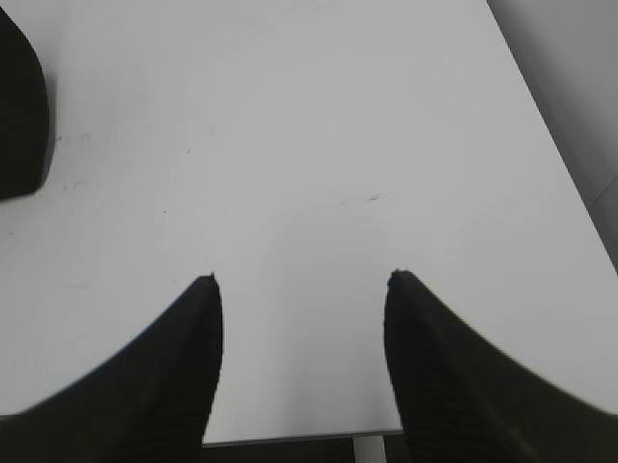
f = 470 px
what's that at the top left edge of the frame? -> It's part of a black object with a rounded edge, cut off by the frame, so I can't tell exactly what it is.
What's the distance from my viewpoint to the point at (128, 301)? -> 34.1 cm
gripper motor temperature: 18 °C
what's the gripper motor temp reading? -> The gripper motor is at 18 °C.
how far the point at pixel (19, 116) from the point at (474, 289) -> 36.9 cm
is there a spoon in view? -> No, there's no spoon in view.
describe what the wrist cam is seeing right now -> A mostly bare white or pale grey surface with a few small dark marks on it. Two dark, blurry gripper fingers reach in from the bottom, and part of a black object shows at the upper left edge.
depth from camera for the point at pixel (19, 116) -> 37.0 cm
